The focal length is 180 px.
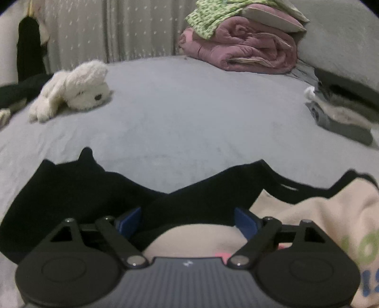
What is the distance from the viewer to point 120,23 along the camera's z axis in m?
1.480

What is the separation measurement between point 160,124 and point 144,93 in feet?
0.640

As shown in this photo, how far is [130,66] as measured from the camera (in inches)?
33.42

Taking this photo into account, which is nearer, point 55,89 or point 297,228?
point 297,228

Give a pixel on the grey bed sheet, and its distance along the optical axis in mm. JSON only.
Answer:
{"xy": [189, 106], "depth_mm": 356}

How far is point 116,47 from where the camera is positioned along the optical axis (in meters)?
1.667

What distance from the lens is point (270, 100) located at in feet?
1.410

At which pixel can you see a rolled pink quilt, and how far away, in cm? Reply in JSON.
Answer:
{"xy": [248, 50], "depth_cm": 69.3}

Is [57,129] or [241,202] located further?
[57,129]

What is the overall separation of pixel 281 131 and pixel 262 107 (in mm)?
118

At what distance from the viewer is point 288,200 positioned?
162 mm

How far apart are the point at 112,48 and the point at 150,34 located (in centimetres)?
50.3

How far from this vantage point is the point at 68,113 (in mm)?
353

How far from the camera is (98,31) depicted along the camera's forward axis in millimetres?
1462

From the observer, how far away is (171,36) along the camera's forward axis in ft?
5.862

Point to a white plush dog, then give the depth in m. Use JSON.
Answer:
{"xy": [73, 90], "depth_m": 0.328}

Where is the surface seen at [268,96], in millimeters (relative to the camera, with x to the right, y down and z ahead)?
(236, -205, 451)

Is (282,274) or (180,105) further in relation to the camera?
(180,105)

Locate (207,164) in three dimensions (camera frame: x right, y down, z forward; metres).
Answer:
(0.024, -0.002, 0.216)

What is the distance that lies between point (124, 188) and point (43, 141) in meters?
0.258
